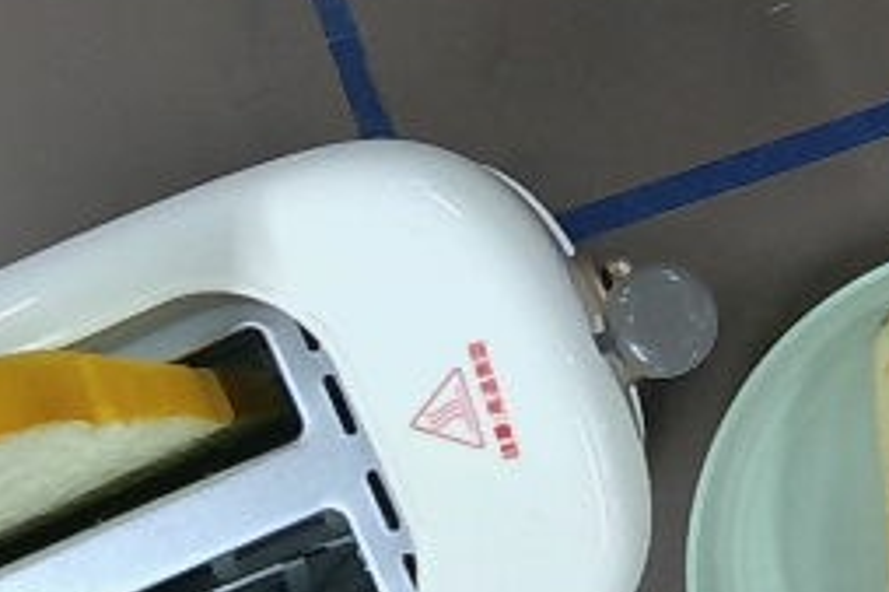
### Is the claim 'the round grey knob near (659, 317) is not on the right side of the photo' correct?
No.

### Sliding the round grey knob straight sideways out of the frame, which way is the shorter trip, left or right?
Right.

